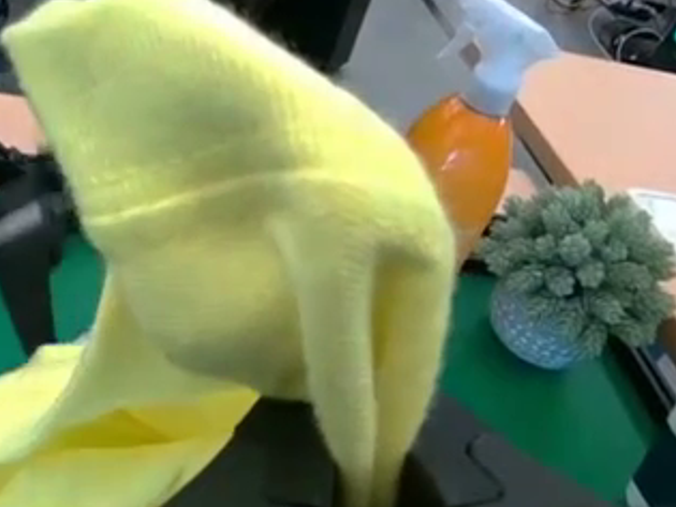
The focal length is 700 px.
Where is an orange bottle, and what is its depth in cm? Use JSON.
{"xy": [462, 138], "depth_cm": 46.8}
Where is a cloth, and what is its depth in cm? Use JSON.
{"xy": [260, 213], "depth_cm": 8.2}
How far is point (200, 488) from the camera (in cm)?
6.3
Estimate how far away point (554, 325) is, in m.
0.523
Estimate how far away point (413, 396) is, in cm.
8.1
